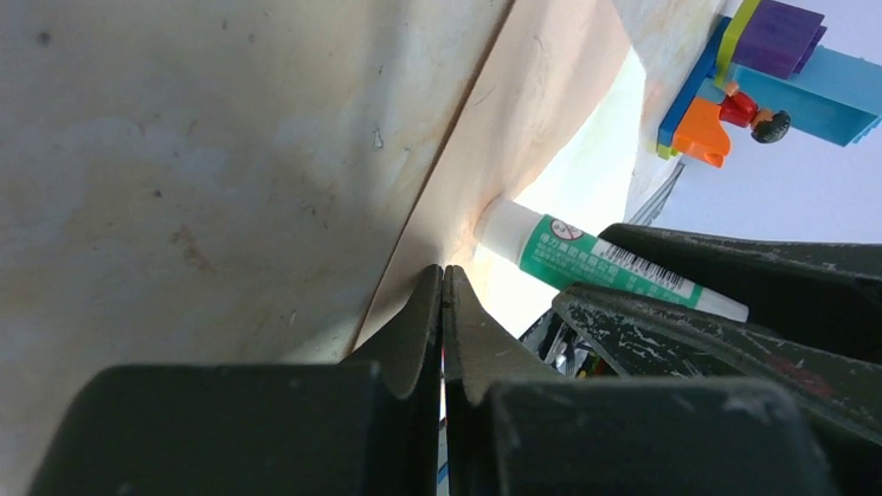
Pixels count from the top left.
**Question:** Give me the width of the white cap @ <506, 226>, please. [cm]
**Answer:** approx. 1.6 cm

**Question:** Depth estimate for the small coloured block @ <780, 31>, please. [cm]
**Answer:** approx. 32.6 cm

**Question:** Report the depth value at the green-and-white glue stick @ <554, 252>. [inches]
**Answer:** approx. 5.8 in

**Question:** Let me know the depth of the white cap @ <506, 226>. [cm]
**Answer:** approx. 15.5 cm

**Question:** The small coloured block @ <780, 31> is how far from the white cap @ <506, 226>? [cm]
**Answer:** approx. 28.8 cm

